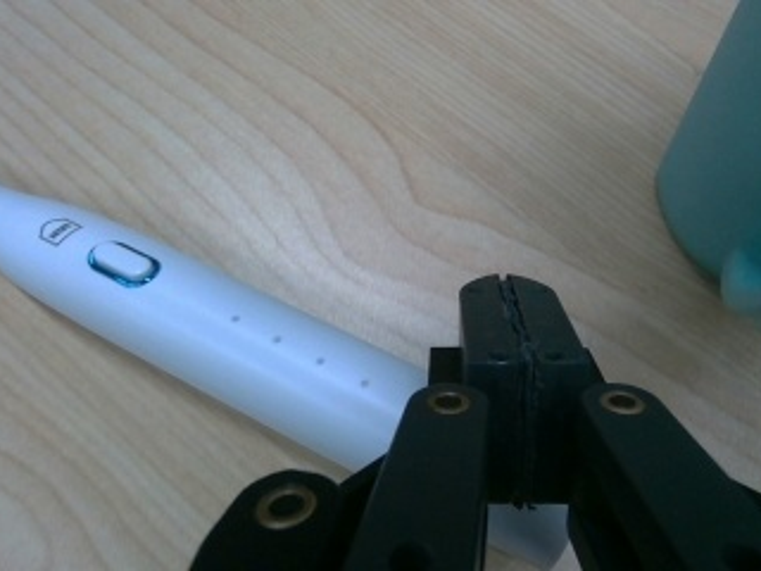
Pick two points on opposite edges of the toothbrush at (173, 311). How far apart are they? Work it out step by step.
True size: about 2.6 cm
Endpoints: (148, 363), (197, 263)
Size in pixels = sqrt((197 - 148)^2 + (363 - 263)^2) = 111 px
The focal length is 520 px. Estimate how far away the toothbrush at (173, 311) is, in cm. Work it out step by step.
Distance = focal length * true size / size in pixels = 520 * 2.6 / 111 = 12.2 cm
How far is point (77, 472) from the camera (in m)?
0.114
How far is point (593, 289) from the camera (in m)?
0.136
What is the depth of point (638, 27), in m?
0.174
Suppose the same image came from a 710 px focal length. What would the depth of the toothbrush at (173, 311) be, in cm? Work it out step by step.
Distance = focal length * true size / size in pixels = 710 * 2.6 / 111 = 16.6 cm
